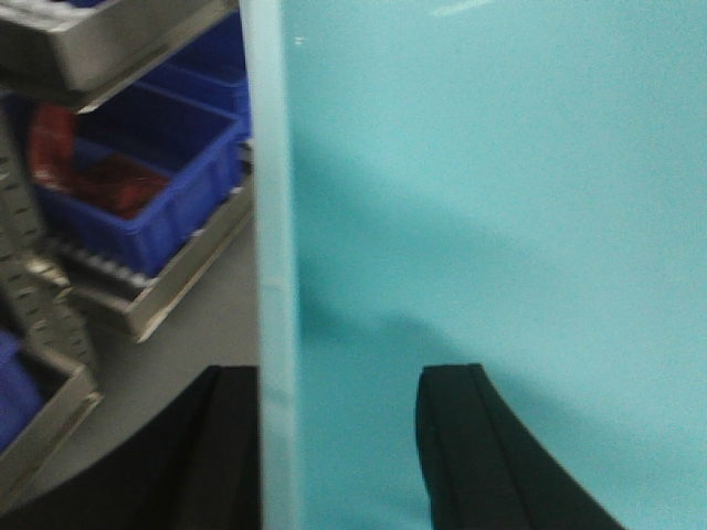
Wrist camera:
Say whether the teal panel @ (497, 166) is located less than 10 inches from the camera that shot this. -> yes
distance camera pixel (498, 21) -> 16.1 centimeters
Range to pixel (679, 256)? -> 16.3 centimeters
